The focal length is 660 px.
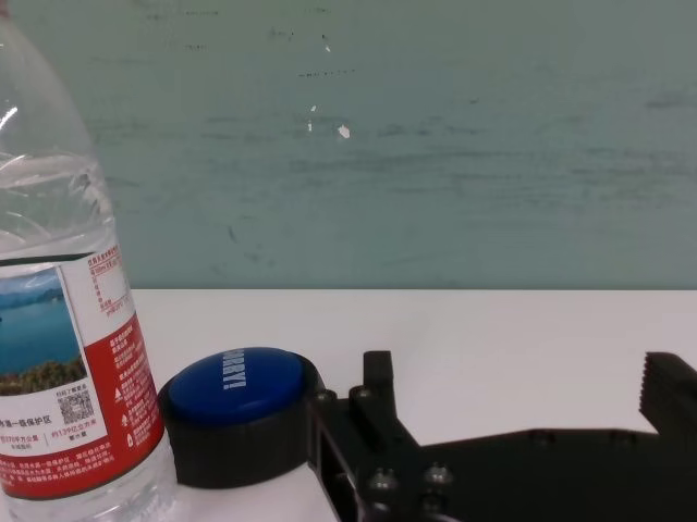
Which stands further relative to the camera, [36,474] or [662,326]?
[662,326]

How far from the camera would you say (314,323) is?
467 mm

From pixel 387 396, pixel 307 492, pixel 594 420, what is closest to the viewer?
pixel 387 396

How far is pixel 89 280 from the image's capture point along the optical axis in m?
0.229

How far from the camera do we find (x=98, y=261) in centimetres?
23.2

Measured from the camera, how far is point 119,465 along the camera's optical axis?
246mm

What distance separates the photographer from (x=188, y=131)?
1.708 feet

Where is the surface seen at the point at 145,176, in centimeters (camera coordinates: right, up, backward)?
(-17.5, 7.7, -54.5)

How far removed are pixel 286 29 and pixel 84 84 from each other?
0.180 m

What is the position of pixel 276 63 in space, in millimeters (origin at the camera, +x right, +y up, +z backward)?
(-60, 151, -483)

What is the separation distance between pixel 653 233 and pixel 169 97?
0.370m

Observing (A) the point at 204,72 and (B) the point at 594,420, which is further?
(A) the point at 204,72

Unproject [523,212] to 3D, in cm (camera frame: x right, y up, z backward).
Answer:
(11.8, 4.1, -47.1)

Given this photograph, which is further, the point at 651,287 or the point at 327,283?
the point at 327,283

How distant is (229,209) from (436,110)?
0.608 feet

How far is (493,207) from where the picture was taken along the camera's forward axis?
1.559ft

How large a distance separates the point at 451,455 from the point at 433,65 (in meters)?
0.380

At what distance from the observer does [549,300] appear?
46.1 centimetres

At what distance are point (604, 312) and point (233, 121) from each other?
30.3 centimetres

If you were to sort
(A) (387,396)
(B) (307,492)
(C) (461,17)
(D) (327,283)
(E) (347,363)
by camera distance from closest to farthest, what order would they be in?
(A) (387,396) < (B) (307,492) < (E) (347,363) < (C) (461,17) < (D) (327,283)

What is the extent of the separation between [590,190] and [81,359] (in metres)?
0.349

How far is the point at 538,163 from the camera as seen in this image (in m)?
0.457

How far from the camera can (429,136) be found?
0.470m
